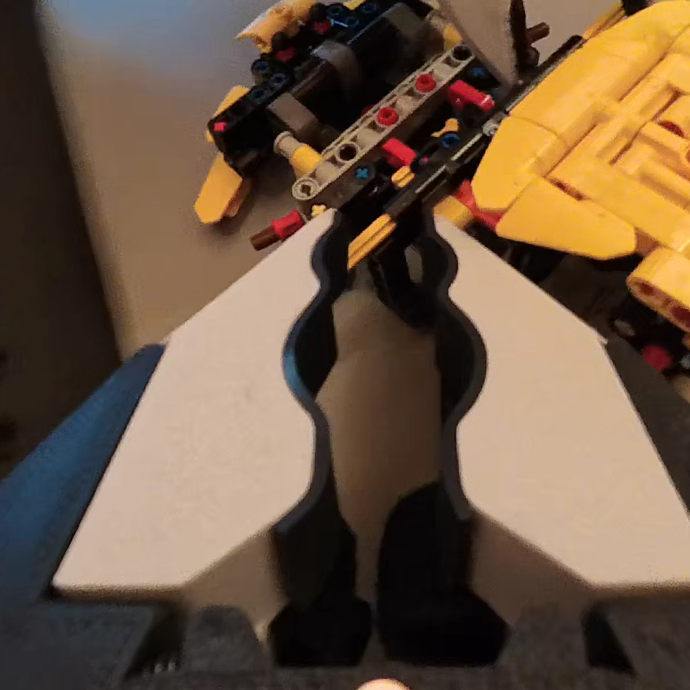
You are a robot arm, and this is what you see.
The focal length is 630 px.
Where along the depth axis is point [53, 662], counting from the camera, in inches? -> Approximately 2.5 in
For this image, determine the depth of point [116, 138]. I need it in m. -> Approximately 0.225 m
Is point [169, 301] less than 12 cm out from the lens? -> No
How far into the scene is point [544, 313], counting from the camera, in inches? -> Approximately 3.9 in
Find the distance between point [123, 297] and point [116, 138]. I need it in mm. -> Approximately 65 mm
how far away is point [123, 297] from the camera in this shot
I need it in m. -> Approximately 0.200 m
